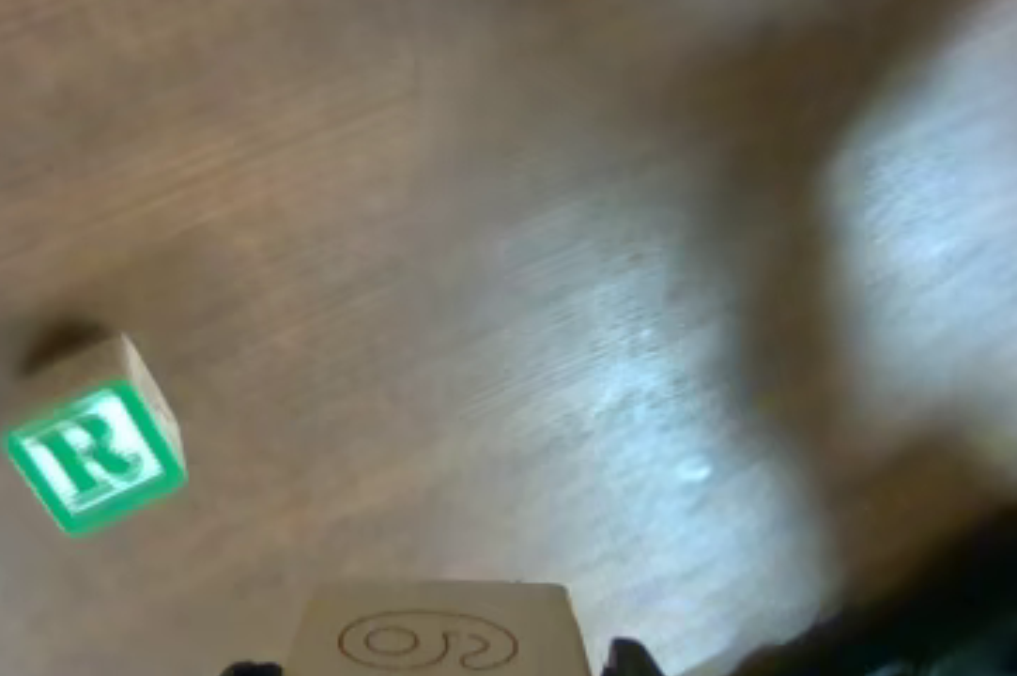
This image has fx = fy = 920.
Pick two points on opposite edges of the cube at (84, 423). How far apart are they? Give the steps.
Physical span ≈ 3.9 cm
Endpoints: (53, 367), (132, 510)
Span in pixels = √((132 − 53)² + (510 − 367)²) = 163 px
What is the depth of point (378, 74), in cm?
21.6
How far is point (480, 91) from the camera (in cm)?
22.5
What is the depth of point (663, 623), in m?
0.320
